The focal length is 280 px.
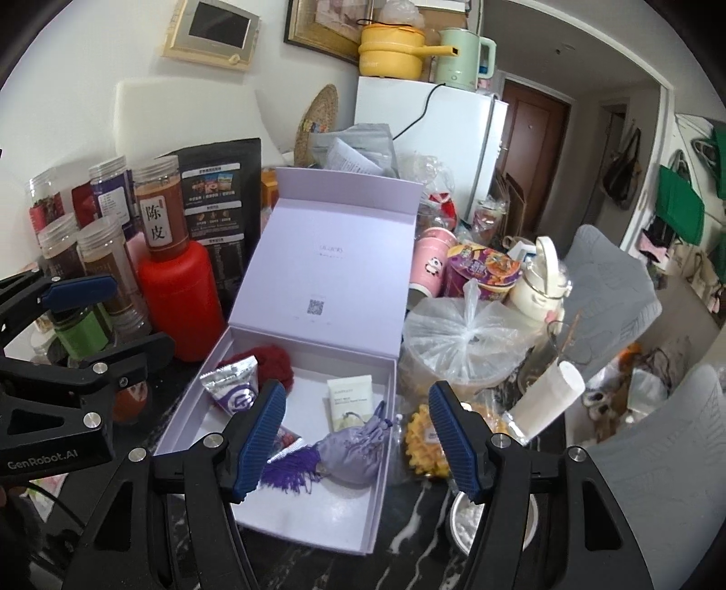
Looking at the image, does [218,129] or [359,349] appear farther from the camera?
[218,129]

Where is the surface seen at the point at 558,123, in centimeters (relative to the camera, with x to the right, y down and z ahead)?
(250.2, -231.5, 219.0)

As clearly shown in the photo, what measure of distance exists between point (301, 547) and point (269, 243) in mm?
386

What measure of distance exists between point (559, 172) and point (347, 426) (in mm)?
3764

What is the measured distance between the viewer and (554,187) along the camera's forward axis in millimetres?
2596

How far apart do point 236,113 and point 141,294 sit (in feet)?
1.461

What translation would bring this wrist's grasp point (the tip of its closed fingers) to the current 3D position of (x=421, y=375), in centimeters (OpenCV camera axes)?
(7.1, 3.6, 16.9)

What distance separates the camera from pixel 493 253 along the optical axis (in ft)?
1.554

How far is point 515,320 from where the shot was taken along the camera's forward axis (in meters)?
0.305

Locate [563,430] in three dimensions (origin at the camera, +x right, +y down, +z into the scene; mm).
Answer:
(316, 184, 312)

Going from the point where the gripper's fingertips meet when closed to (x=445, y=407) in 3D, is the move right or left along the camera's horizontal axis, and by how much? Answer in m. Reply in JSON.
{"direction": "right", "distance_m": 0.033}

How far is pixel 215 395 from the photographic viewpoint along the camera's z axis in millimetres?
256

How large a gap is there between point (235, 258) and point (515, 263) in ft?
1.500

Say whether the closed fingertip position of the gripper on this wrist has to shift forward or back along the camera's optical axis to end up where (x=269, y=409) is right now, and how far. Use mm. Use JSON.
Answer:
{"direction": "back", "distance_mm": 29}

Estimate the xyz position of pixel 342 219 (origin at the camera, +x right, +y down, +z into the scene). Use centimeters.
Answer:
(-2.1, -13.4, 39.9)

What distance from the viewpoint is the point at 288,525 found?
0.212 metres

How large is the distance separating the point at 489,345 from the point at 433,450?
13.2 centimetres

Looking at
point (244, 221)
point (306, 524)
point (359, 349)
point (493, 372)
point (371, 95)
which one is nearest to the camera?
point (306, 524)

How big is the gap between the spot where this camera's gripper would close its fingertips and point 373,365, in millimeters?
210

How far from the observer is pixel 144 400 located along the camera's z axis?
27.1cm

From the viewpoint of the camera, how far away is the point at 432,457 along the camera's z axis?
0.255 metres

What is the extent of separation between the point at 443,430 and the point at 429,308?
9.93 inches

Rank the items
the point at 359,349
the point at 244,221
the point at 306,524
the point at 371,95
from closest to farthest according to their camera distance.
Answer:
the point at 306,524 < the point at 359,349 < the point at 244,221 < the point at 371,95

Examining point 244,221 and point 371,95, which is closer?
point 244,221

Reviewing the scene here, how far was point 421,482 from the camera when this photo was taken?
26.3 centimetres

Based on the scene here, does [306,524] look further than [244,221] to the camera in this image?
No

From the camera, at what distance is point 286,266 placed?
369 millimetres
